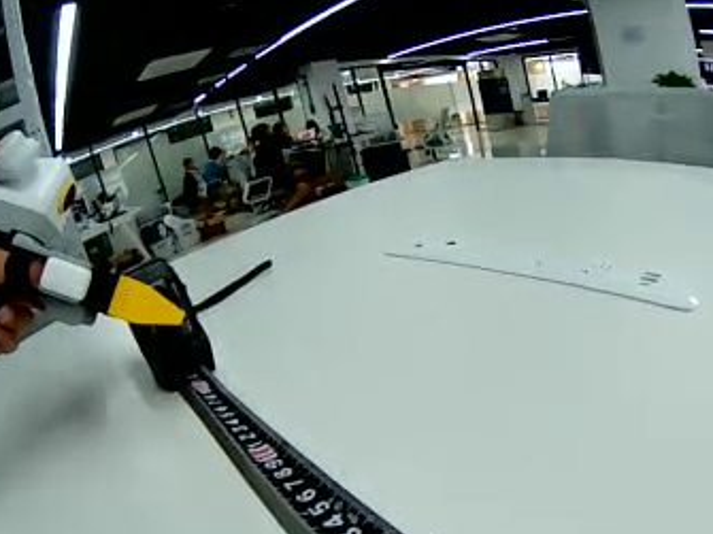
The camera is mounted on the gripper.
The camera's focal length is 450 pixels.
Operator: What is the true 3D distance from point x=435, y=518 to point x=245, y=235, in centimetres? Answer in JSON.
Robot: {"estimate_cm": 68.3}
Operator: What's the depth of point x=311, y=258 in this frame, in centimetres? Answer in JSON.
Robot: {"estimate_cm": 50.6}
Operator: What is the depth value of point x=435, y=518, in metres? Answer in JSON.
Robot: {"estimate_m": 0.144}
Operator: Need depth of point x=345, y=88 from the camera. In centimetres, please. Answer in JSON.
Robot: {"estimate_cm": 583.1}
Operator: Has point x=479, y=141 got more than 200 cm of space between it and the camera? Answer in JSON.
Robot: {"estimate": true}
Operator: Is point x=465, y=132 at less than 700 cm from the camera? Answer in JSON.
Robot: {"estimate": true}
